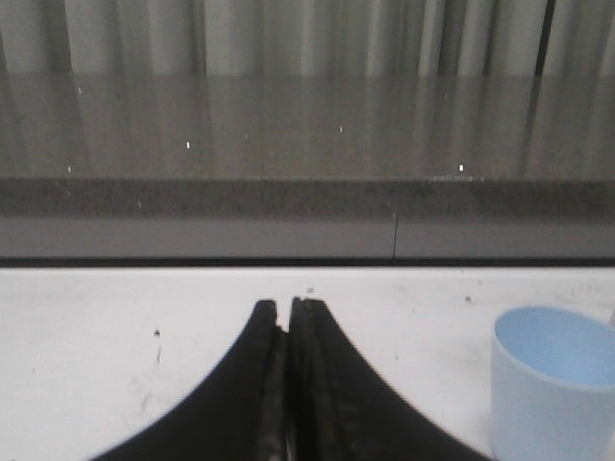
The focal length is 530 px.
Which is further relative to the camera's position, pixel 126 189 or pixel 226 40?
pixel 226 40

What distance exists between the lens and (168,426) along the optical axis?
6.9 centimetres

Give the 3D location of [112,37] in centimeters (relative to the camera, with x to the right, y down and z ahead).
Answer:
(-41.0, -40.6, 110.6)

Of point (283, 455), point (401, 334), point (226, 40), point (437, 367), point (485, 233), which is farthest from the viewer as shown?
point (226, 40)

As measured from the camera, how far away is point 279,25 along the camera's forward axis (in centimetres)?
111.0

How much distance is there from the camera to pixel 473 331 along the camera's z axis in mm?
457

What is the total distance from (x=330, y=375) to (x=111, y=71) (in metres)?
1.184

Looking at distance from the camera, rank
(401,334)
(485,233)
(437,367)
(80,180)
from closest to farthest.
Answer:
(437,367)
(401,334)
(80,180)
(485,233)

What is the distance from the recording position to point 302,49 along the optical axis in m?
1.095

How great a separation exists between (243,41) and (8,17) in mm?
474

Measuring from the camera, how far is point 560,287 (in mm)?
525

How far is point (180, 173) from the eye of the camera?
0.526m

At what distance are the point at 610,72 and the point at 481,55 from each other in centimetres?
26.3

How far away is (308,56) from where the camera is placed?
43.06 inches

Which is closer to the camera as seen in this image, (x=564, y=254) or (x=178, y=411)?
(x=178, y=411)

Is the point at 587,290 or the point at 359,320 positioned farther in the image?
the point at 587,290

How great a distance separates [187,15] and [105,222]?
70.8 cm

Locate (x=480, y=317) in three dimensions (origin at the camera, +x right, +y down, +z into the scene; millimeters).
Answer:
(152, 76, 476)

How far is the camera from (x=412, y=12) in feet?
3.571

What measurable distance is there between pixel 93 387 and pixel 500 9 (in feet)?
3.463

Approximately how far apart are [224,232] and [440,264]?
227 mm

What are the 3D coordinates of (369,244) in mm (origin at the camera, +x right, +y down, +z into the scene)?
(64, 14, 550)

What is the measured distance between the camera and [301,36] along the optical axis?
3.559 ft
